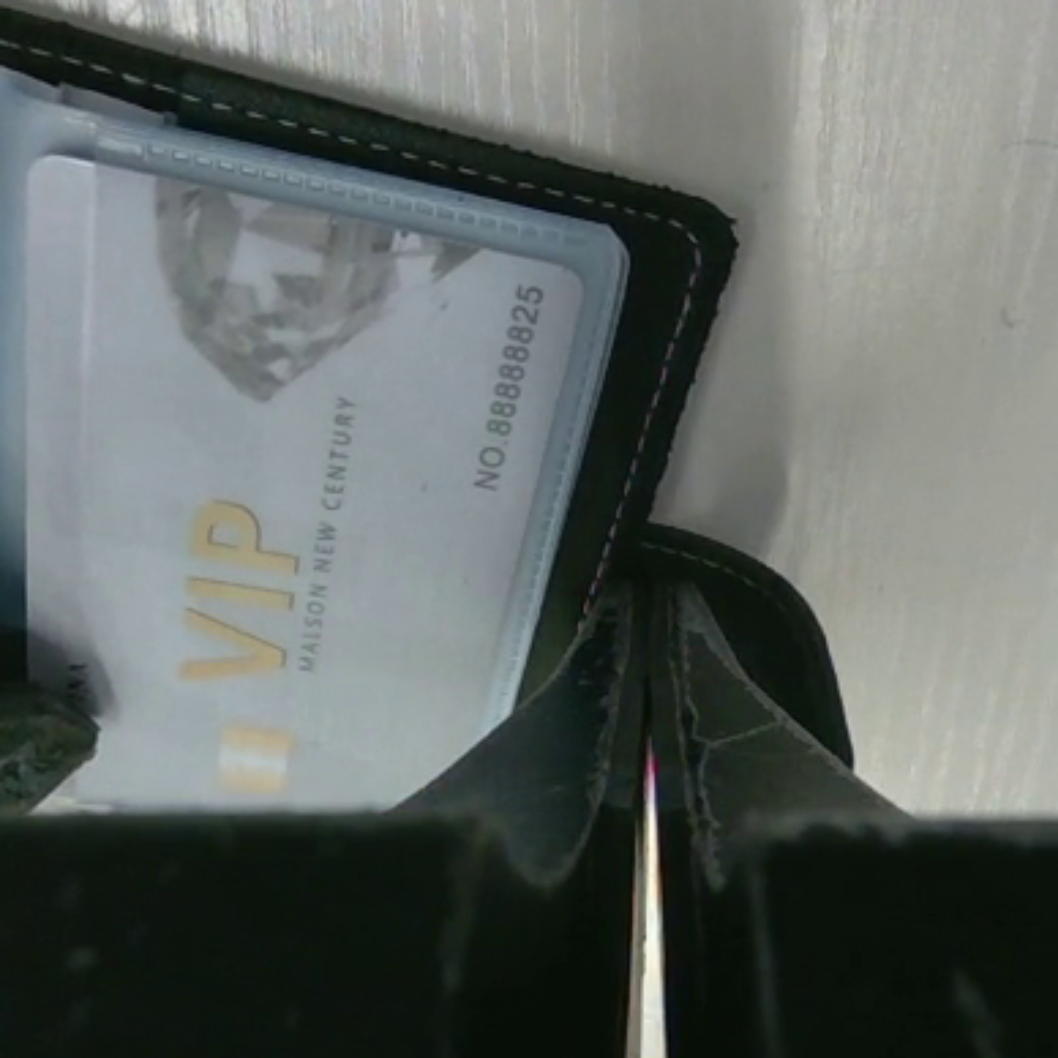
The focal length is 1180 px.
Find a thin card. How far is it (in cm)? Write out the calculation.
Position in the image: (301, 358)
Endpoints: (32, 474), (530, 556)
Span in the image = sqrt((530 - 32)^2 + (556 - 474)^2) = 505 px
Actual span: about 5.4 cm
Distance = focal length * actual span / span in the image = 1180 * 5.4 / 505 = 12.6 cm
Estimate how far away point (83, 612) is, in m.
0.134
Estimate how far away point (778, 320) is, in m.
0.134
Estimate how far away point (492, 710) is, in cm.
15.0
